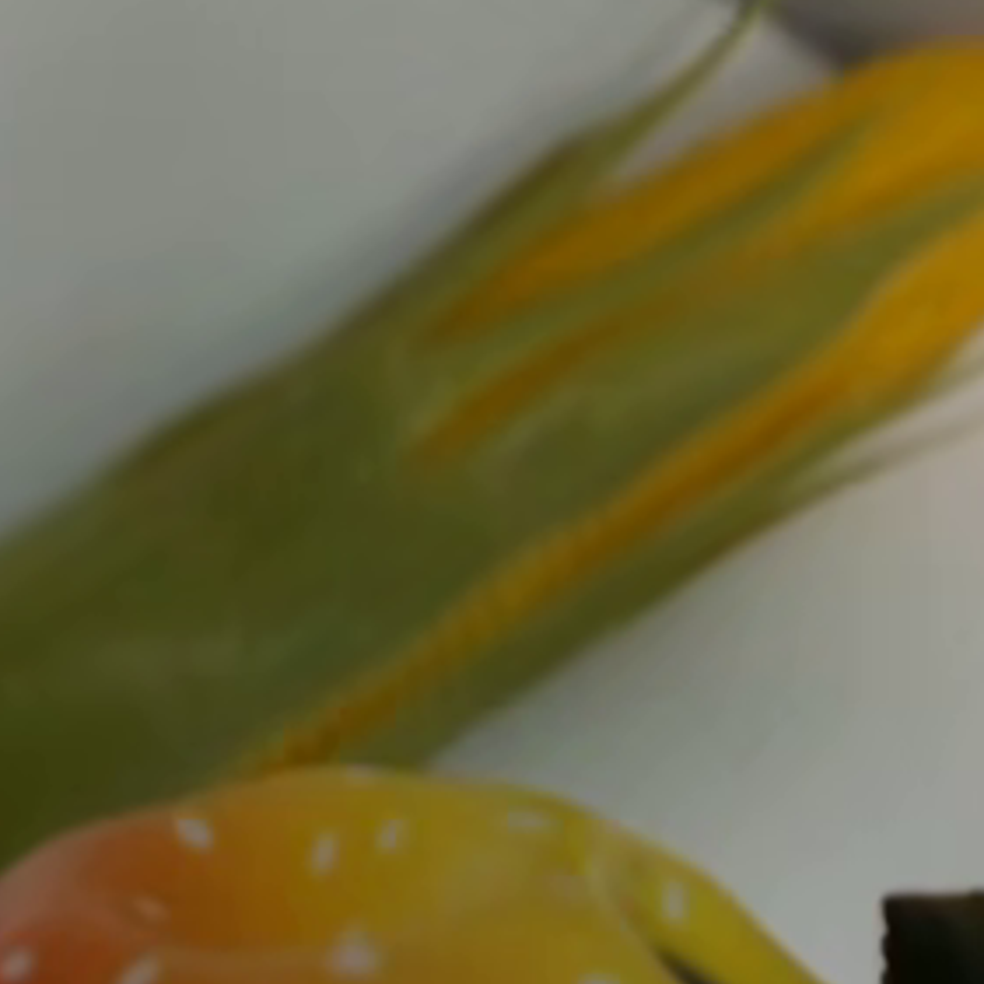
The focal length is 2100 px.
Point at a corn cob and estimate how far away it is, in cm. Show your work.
Pixel: (330, 586)
Opposite edges: (256, 379), (487, 710)
Apparent span = √((487 − 256)² + (710 − 379)²) = 404 px
Physical span ≈ 4.9 cm
Depth = focal length × physical span ÷ apparent span = 2100 × 4.9 ÷ 404 = 25.5 cm
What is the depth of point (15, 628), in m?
0.238
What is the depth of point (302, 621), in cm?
24.2
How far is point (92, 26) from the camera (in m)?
0.282
